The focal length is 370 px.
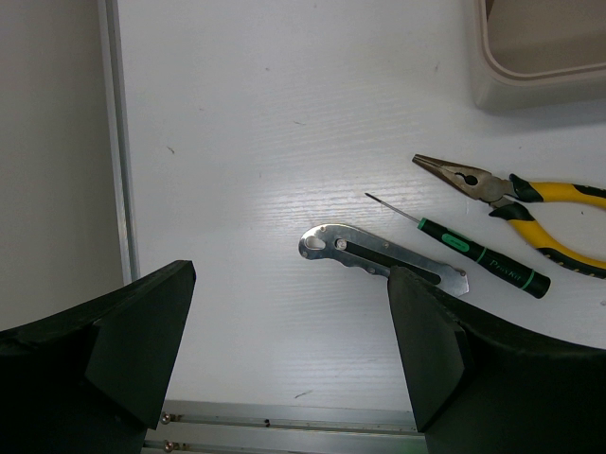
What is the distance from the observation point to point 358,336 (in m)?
0.307

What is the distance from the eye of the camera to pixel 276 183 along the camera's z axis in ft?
1.061

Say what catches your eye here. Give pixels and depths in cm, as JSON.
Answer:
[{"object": "pliers", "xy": [494, 189], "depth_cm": 26.8}, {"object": "screwdriver", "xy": [473, 250], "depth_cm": 27.1}]

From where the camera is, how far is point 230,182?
336 millimetres

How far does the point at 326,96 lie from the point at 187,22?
15.7 cm

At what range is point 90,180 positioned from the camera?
15.00 inches

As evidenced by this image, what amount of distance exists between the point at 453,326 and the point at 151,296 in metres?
0.084

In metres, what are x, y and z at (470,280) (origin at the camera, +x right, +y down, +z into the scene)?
(0.127, 0.038, 0.282)

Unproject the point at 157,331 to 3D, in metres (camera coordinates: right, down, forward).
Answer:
(-0.045, 0.032, 0.115)

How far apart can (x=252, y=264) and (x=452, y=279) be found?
0.166 meters

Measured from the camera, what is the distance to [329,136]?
0.310 meters

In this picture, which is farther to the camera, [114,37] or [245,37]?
[114,37]

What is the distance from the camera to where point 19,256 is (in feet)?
1.048

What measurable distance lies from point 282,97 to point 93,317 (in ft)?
0.891

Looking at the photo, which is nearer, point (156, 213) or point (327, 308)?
point (327, 308)

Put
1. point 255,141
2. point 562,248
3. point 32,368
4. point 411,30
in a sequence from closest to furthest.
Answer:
point 32,368 → point 562,248 → point 411,30 → point 255,141

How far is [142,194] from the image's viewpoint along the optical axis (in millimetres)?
363

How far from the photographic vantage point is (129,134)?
36.6 centimetres
